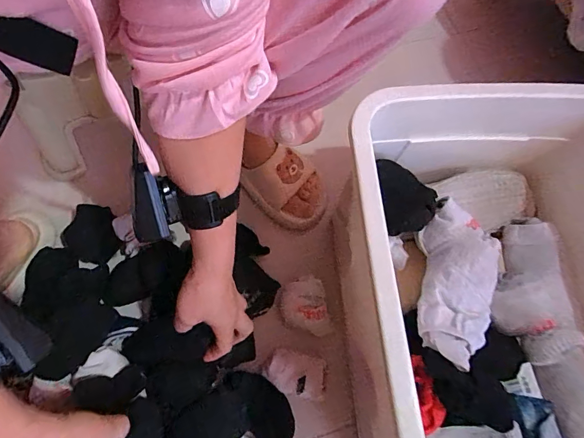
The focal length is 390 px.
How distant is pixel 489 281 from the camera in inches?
17.67

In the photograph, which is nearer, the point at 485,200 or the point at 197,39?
the point at 197,39

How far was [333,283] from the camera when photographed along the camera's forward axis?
59.2 cm

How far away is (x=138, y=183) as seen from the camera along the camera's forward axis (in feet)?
1.11

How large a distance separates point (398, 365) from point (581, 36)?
671 millimetres

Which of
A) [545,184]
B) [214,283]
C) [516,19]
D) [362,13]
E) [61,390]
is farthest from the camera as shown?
[516,19]

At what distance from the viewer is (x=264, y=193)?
60.1 cm

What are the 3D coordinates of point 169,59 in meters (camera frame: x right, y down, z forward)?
(-0.084, -0.109, 0.251)

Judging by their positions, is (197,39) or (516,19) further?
(516,19)

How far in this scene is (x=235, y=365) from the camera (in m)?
0.52

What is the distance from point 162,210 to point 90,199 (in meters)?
0.34

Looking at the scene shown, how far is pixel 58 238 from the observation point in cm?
56.1

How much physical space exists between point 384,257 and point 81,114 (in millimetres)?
444

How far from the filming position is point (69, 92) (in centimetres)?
46.8

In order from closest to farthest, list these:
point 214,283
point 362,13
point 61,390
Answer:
1. point 362,13
2. point 214,283
3. point 61,390

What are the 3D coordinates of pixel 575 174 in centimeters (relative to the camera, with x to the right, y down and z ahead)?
(37.1, -6.1, 54.2)

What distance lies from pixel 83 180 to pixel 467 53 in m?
0.83

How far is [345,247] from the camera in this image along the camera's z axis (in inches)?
24.19

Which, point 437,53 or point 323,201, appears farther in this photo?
point 437,53

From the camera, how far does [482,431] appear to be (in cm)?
43.6

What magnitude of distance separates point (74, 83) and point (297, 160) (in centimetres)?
32.9

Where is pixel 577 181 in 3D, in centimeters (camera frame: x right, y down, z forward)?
(37.2, -5.2, 54.0)

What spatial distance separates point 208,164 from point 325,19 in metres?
0.15
